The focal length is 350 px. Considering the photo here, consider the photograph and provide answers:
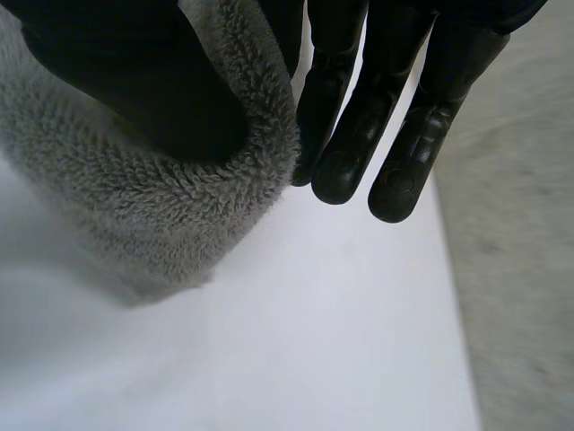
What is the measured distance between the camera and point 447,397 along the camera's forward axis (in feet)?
1.81

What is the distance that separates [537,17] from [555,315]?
48.3 cm

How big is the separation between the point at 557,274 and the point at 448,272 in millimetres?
159

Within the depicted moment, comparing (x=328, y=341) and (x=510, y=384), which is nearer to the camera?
(x=328, y=341)

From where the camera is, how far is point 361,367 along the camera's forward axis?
46.1cm

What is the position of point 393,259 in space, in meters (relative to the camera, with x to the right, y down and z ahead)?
(0.168, 0.072, 0.544)

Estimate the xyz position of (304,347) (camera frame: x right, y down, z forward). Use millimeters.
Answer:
(24, 158, 413)

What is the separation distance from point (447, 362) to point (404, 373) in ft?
0.37

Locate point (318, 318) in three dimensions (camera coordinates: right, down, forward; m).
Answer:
(0.043, 0.130, 0.434)

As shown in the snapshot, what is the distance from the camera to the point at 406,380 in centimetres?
50.6

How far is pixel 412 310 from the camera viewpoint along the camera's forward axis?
1.802 feet

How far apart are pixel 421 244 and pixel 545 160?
23.4 centimetres

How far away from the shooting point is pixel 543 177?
22.15 inches

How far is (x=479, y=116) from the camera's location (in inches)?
24.78

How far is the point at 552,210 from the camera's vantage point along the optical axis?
1.810ft

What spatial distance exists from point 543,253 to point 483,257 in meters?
0.09

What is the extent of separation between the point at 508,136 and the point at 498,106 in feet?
0.19

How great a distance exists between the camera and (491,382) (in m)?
0.60

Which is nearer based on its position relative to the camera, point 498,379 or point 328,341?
point 328,341

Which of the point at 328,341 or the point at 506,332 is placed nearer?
the point at 328,341

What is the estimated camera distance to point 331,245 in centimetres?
47.0
